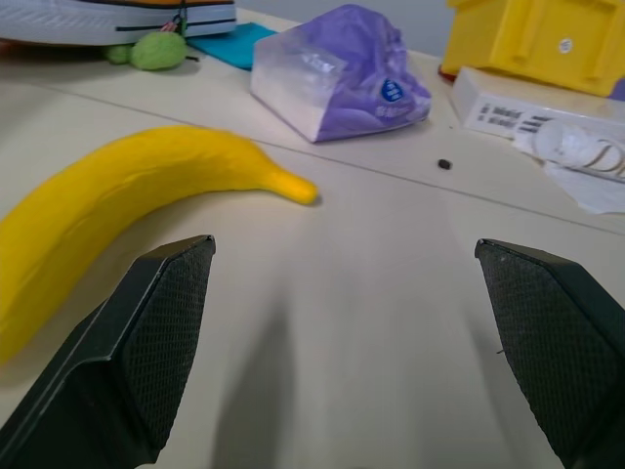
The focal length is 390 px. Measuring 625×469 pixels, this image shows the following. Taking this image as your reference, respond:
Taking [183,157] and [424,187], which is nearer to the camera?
[183,157]

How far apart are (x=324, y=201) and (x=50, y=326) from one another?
5.46 inches

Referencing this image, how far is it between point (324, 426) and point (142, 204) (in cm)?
11.7

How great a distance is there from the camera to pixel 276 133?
0.274 metres

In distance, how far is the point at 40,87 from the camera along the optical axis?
26.7 centimetres

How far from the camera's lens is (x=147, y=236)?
0.165 meters

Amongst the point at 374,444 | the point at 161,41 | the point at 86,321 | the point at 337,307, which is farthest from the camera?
the point at 161,41

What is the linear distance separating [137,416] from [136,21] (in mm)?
330

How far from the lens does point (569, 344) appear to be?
65mm

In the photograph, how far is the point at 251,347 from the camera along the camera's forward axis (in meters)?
0.133

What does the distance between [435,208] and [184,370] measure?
188 millimetres

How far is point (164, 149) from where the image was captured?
171 mm

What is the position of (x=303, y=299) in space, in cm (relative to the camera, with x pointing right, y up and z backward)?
(-0.2, -2.6, -15.5)

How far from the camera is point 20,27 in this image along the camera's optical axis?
244mm

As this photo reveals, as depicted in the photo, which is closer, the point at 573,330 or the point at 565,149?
the point at 573,330

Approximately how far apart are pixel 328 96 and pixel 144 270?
0.705ft

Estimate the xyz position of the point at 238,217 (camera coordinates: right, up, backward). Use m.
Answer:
(-0.034, 0.008, -0.189)

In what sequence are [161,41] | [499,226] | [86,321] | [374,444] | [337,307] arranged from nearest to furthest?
[86,321], [374,444], [337,307], [499,226], [161,41]

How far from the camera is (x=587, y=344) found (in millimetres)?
62

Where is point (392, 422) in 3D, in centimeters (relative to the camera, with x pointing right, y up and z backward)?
(2.6, -5.9, -12.1)

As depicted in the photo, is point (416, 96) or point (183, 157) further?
point (416, 96)

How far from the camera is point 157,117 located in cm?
26.4

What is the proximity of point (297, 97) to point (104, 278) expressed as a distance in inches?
6.80
